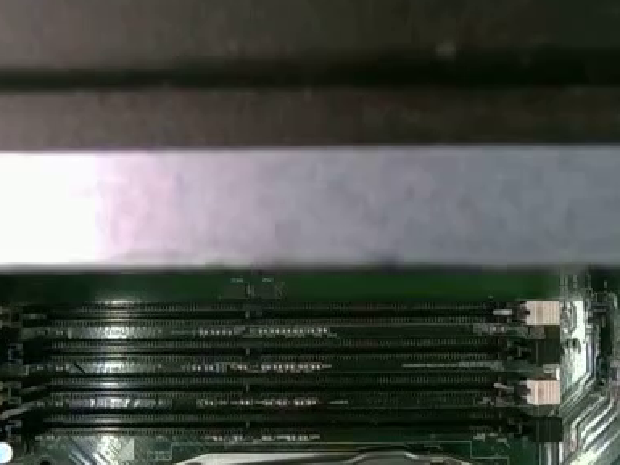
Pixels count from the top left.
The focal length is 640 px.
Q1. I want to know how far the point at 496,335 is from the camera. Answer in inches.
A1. I'd say 6.9 in.

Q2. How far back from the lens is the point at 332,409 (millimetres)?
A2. The depth is 177 mm.

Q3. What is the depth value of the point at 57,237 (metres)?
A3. Roughly 0.036 m.

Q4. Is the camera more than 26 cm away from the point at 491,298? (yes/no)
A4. No.

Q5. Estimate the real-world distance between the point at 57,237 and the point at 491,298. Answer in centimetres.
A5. ~15.7 cm

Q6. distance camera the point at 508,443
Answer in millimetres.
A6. It's about 175 mm away.

